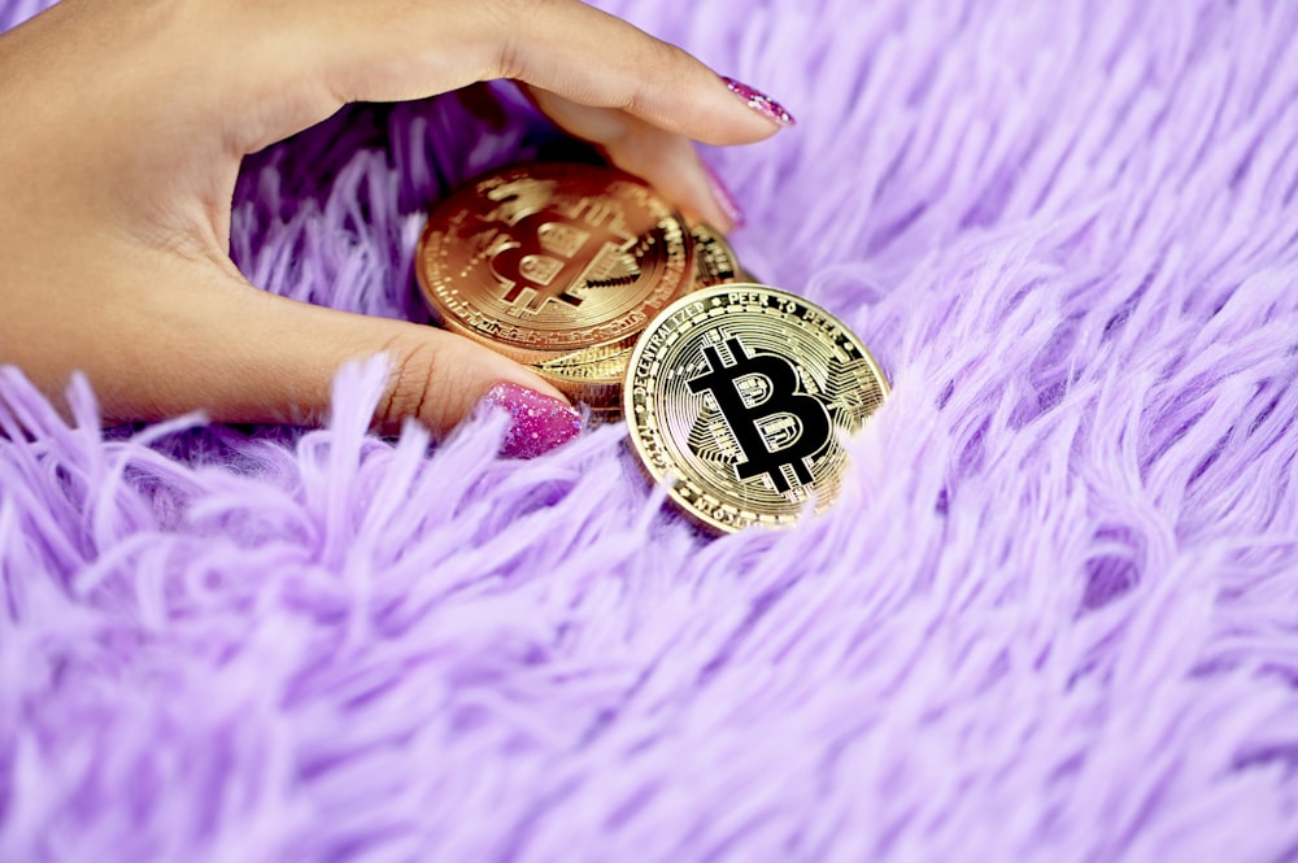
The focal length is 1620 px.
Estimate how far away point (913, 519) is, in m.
0.204
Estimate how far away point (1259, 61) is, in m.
0.260
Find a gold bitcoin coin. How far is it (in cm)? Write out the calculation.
Location: (553, 258)
Edges: (416, 269), (691, 251)
Apparent span = sqrt((691 - 416)^2 + (269 - 251)^2) = 276 px
Actual span: about 4.0 cm
Distance from the camera = focal length * actual span / apparent span = 1620 * 4.0 / 276 = 23.5 cm
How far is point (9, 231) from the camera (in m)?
0.208
